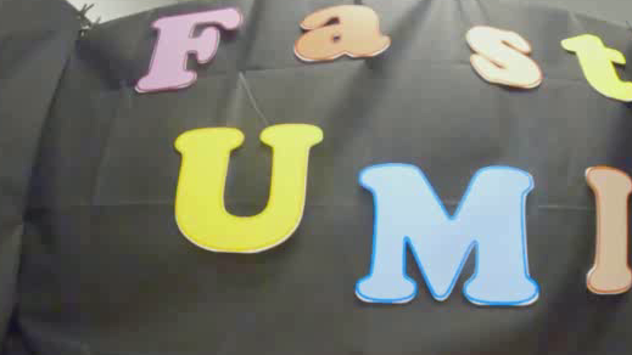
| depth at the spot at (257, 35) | 44.5 inches |
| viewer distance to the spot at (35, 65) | 43.1 inches |
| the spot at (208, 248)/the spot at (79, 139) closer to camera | The spot at (208, 248) |
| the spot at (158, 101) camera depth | 41.6 inches |
